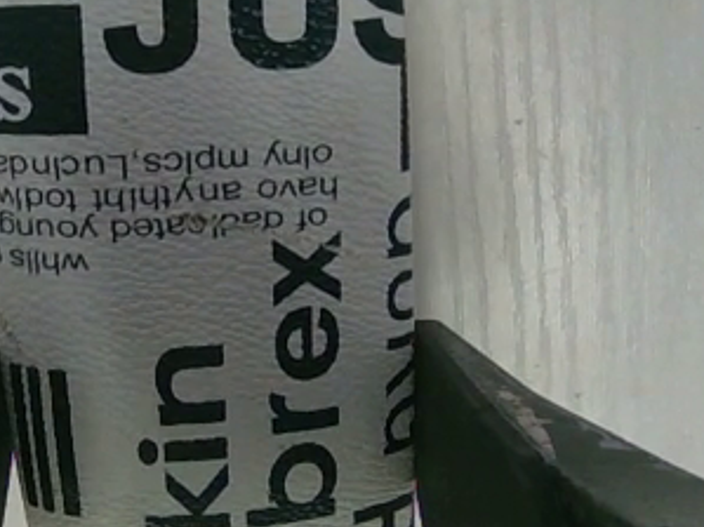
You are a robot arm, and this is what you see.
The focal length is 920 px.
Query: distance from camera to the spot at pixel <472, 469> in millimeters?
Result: I'd estimate 91 millimeters.
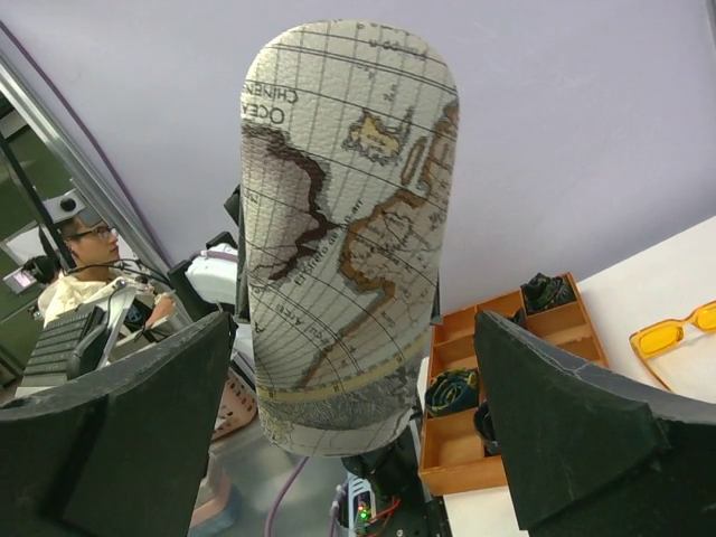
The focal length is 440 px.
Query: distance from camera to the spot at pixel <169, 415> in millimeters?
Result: I'd estimate 99 millimeters.
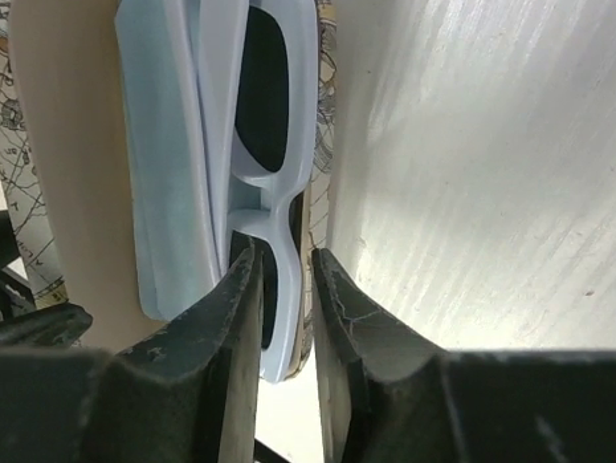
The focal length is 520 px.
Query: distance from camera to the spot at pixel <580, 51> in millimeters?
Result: I'd estimate 118 millimeters.
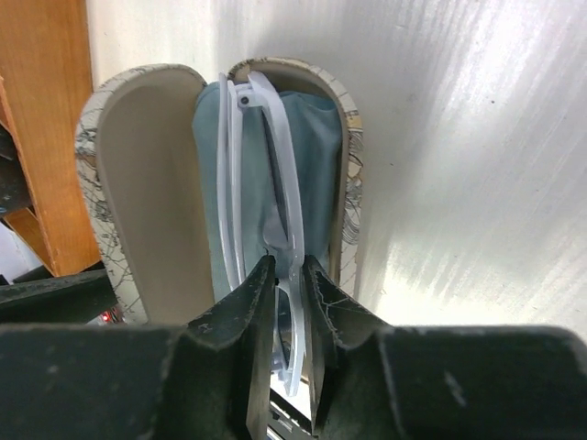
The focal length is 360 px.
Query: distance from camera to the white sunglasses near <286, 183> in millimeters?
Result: I'd estimate 115 millimeters.
